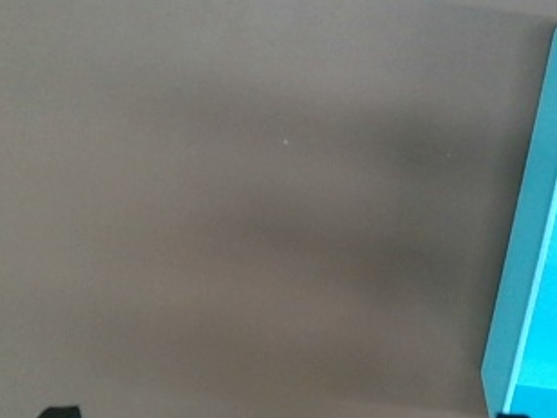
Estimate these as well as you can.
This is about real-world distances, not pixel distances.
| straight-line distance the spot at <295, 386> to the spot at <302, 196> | 16.6 cm |
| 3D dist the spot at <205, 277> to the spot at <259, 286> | 4.4 cm |
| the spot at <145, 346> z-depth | 59.7 cm |
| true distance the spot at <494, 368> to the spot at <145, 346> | 28.3 cm |
